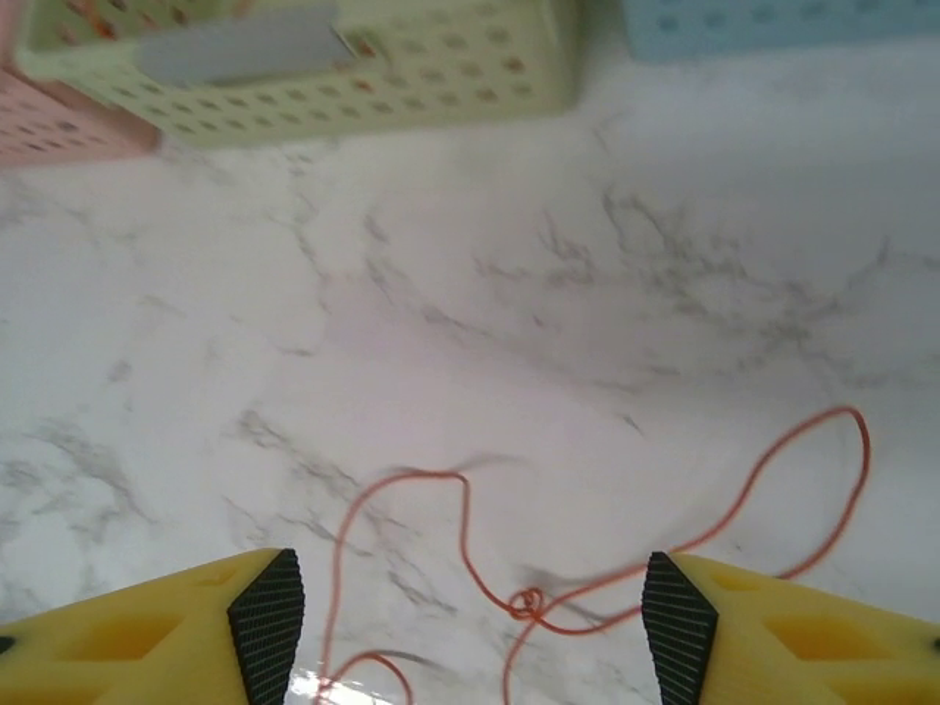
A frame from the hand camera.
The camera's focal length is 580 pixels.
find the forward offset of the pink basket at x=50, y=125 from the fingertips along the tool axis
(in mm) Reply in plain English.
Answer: 221 mm from the fingertips.
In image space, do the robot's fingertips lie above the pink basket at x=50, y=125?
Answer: No.
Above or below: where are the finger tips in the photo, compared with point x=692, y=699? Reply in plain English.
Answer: The finger tips appear above point x=692, y=699 in the photo.
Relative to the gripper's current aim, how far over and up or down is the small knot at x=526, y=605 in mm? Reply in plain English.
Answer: Just 19 mm to the right and 96 mm down.
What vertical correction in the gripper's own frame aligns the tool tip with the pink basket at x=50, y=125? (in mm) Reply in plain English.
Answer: The TCP, moving up or down in the gripper's frame to center on the pink basket at x=50, y=125, needs to go 52 mm up.
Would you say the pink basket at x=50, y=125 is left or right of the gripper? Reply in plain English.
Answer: Looks like left.
